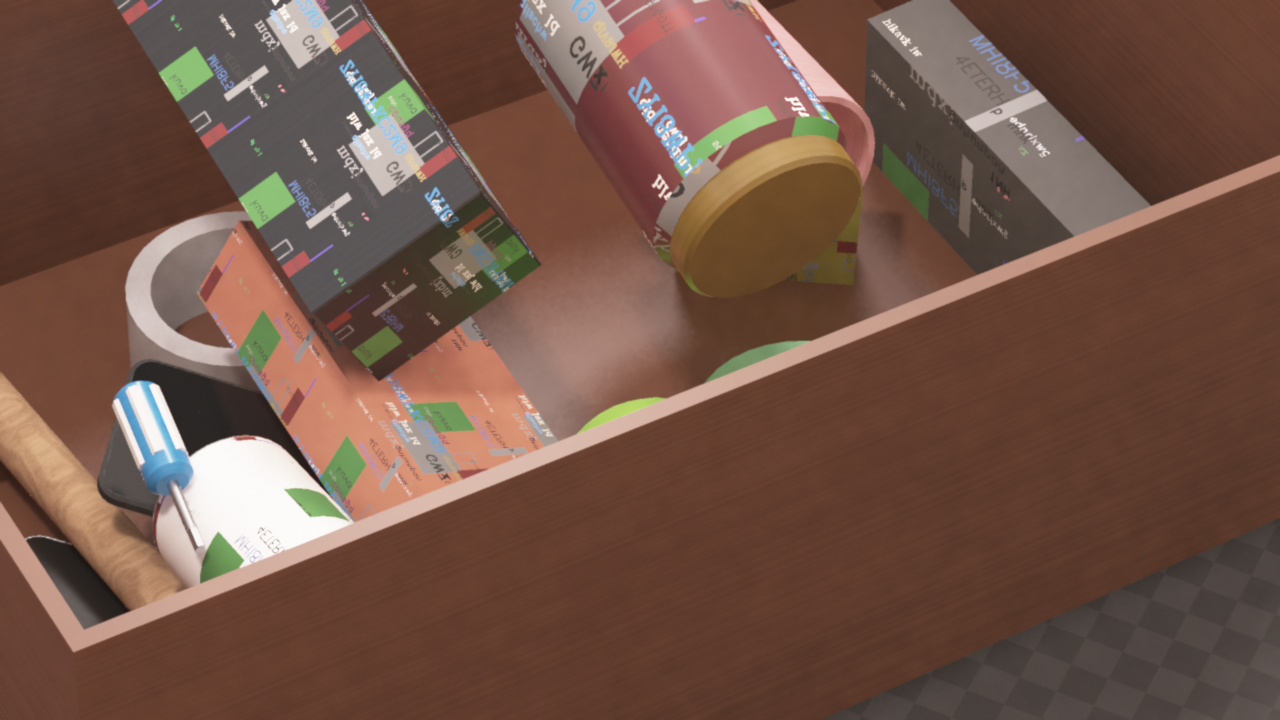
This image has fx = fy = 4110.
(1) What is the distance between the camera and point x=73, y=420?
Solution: Roughly 1.79m.
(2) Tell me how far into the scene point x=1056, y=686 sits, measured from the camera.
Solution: Somewhere near 1.71m.
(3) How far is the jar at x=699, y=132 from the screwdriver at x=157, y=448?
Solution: About 0.25m, straight-line.
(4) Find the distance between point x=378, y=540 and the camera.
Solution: Approximately 1.46m.
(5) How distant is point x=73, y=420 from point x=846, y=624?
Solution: Best guess: 0.37m.
